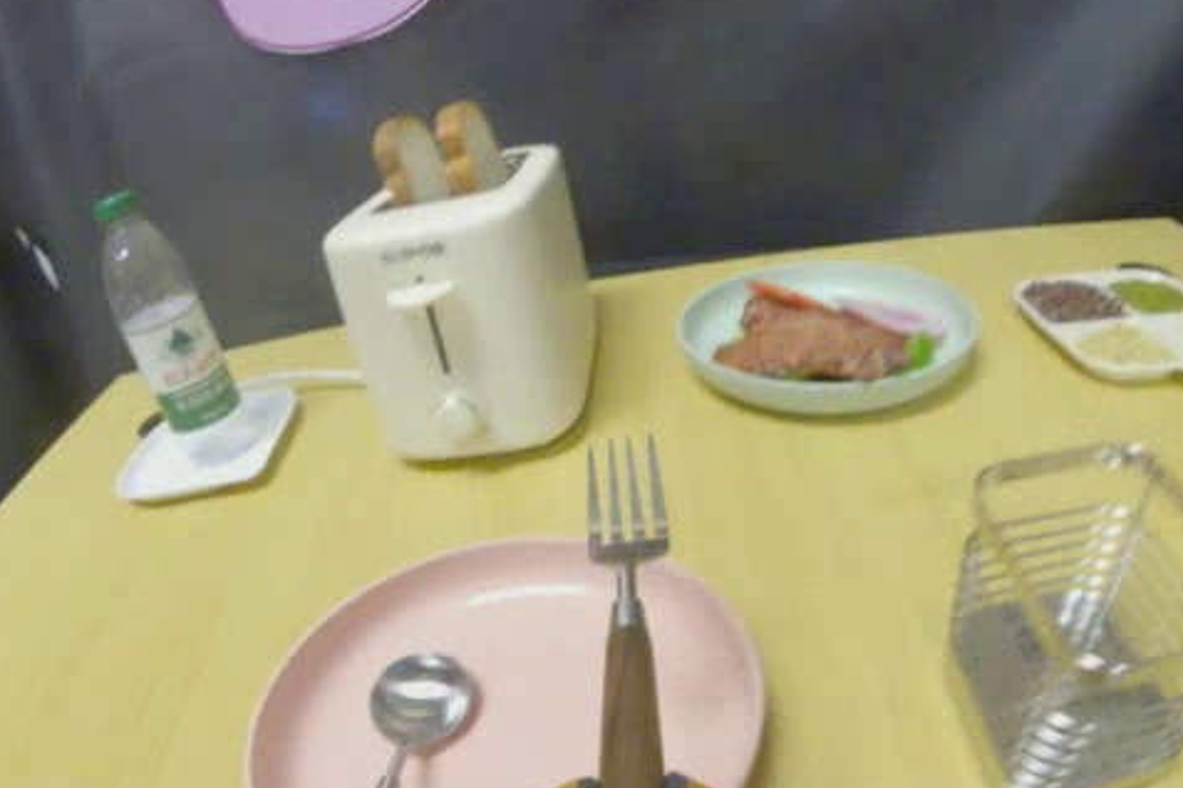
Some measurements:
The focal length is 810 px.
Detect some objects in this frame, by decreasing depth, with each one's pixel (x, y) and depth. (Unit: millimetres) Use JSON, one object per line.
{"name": "light blue plate", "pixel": [710, 320], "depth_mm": 589}
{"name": "white coaster", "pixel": [159, 469], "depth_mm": 551}
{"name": "cooked meat", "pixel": [777, 338], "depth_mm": 512}
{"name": "bread slice", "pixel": [465, 135], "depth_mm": 469}
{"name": "white toaster", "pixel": [469, 318], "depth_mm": 436}

